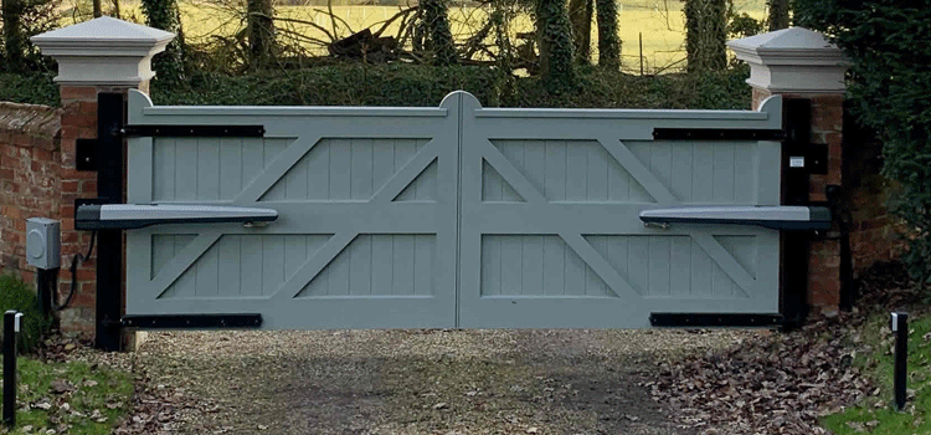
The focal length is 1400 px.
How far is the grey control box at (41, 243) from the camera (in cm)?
875.8
